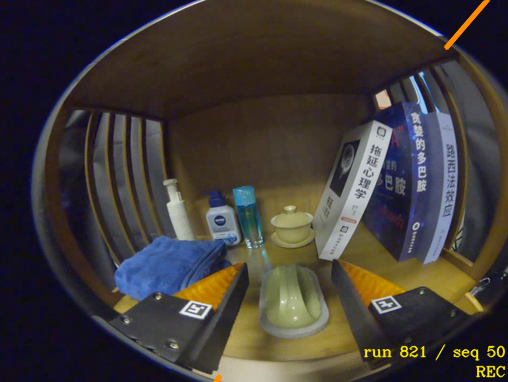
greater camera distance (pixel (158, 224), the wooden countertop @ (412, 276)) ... Pixel (158, 224).
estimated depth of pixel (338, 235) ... 0.228m.
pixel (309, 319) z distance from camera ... 0.112m.
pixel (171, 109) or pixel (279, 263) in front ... Pixel (279, 263).
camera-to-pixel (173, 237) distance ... 0.385m.
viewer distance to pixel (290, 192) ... 0.401m.
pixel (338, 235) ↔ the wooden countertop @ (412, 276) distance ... 0.145m.
